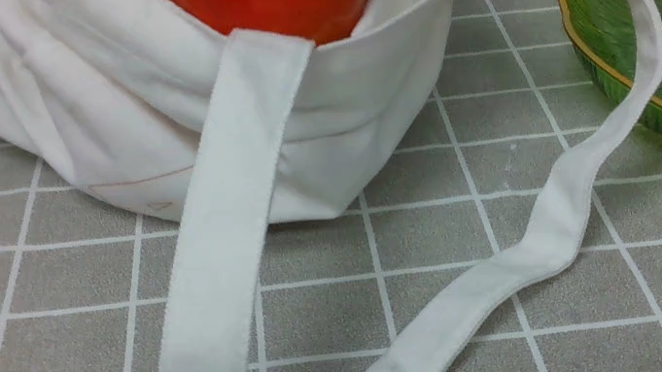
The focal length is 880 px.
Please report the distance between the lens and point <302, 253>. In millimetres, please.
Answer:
344 mm
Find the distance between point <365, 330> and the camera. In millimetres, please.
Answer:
310 mm
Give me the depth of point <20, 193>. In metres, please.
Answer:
0.381 m
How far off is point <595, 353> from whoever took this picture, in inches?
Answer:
11.7 in
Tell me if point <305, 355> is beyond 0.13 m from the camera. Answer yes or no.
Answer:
yes
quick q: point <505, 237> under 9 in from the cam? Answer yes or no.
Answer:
no
